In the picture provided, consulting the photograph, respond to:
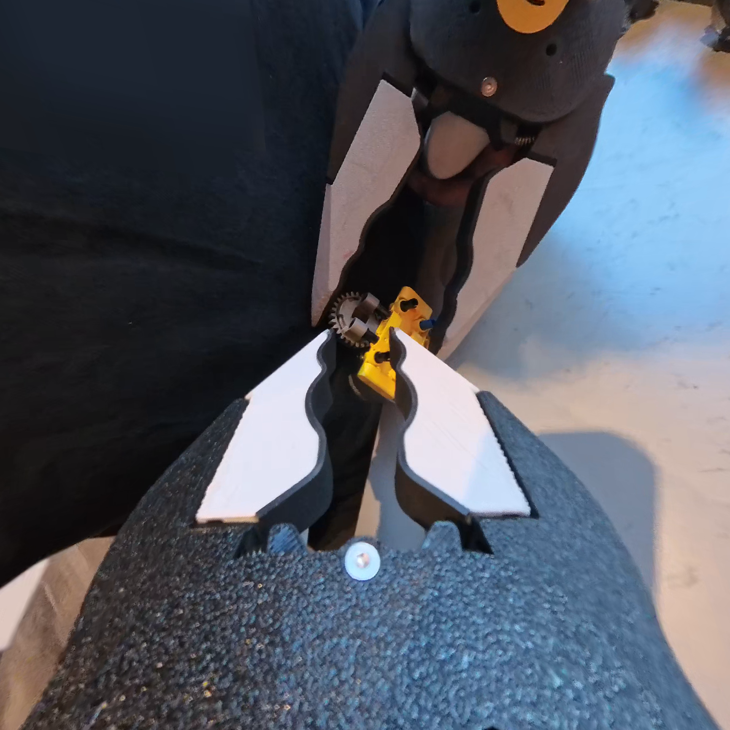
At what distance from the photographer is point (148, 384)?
0.347 ft

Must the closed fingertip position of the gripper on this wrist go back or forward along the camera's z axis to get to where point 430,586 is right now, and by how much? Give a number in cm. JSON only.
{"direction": "back", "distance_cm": 10.4}

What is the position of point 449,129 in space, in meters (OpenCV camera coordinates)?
(0.038, -0.105, 0.137)

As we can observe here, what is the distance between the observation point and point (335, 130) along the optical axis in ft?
0.397

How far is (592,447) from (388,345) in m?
0.100

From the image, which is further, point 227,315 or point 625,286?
point 625,286

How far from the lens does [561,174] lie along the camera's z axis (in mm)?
125

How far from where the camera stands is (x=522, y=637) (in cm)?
4.3

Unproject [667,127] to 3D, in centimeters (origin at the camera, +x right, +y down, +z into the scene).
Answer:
(16.6, -13.0, 16.8)

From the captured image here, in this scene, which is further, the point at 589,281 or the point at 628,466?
the point at 589,281

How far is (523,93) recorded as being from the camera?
0.113m

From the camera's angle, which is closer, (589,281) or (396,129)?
(396,129)

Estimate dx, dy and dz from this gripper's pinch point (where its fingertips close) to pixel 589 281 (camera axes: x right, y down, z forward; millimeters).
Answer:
(117, -30, 7)

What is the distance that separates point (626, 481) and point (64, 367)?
0.202 metres

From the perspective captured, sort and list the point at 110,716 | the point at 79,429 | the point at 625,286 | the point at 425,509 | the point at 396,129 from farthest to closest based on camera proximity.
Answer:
the point at 625,286 > the point at 396,129 > the point at 79,429 > the point at 425,509 > the point at 110,716

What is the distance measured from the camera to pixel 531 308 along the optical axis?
0.170m

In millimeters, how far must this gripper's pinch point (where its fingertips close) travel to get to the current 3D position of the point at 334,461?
79

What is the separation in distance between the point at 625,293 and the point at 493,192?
0.085 metres

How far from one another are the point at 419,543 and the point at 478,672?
12.6cm

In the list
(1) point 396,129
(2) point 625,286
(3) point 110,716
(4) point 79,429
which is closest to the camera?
(3) point 110,716

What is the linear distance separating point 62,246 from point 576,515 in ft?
0.478

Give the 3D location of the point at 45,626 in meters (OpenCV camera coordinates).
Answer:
(-1.550, 1.271, 1.487)

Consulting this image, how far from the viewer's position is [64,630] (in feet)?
4.637

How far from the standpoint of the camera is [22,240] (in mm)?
81

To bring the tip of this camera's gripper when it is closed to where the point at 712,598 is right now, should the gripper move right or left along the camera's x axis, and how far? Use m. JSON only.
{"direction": "right", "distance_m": 0.116}

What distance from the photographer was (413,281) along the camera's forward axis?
8.69 inches

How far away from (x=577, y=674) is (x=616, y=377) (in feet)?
0.443
